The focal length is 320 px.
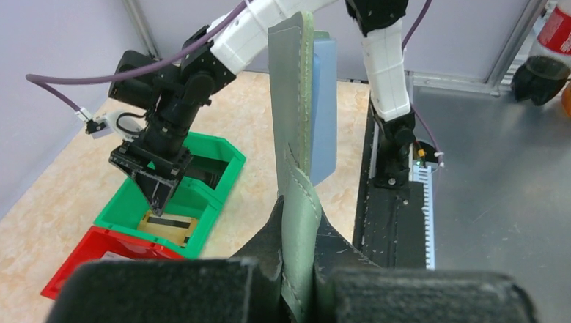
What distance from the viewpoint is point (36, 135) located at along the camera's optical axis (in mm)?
726

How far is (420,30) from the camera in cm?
77.6

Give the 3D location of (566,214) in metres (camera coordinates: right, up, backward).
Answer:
(0.541, -0.103, -0.577)

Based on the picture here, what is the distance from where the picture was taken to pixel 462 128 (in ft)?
2.41

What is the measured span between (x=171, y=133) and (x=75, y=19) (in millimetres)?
546

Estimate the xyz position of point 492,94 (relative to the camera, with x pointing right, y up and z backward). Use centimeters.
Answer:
(54.5, 17.7, -80.1)

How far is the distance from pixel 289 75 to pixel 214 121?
0.73m

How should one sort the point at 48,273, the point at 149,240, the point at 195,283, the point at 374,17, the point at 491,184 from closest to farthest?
the point at 195,283
the point at 374,17
the point at 149,240
the point at 48,273
the point at 491,184

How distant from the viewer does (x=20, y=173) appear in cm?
70.4

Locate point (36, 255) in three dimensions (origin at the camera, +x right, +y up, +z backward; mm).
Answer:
(-466, -176, -609)

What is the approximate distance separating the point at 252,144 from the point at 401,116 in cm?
34.4

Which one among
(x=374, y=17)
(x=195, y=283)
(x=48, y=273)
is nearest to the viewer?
(x=195, y=283)

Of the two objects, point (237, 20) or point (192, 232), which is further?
point (192, 232)

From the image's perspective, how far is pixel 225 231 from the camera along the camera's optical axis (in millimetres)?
612

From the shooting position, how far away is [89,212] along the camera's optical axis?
660mm

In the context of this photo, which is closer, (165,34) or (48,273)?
(48,273)

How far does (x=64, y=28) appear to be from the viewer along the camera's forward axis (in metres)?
0.75

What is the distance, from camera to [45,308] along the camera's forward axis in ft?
1.79

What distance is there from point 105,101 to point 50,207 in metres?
0.33

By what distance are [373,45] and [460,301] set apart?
456mm

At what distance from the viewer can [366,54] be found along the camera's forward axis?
0.46 metres

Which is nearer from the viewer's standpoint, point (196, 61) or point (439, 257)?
point (196, 61)

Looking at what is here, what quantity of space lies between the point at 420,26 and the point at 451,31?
0.08m
